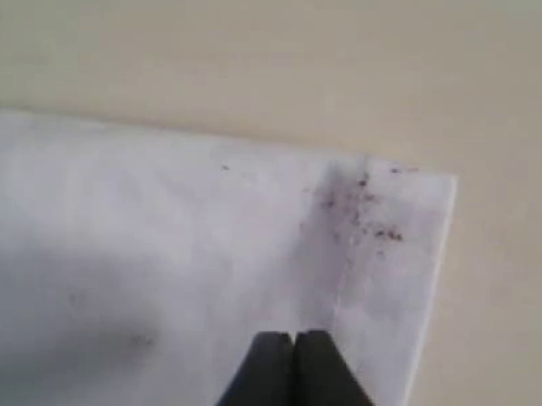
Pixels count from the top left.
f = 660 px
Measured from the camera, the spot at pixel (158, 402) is 6.1 in away.
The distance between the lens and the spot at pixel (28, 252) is 6.5 in.
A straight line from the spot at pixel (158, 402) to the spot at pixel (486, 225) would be 3.5 in long.
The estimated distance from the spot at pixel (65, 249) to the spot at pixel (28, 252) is 0.3 in.
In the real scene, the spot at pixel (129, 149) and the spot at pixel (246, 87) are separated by 1.3 in, point to point.
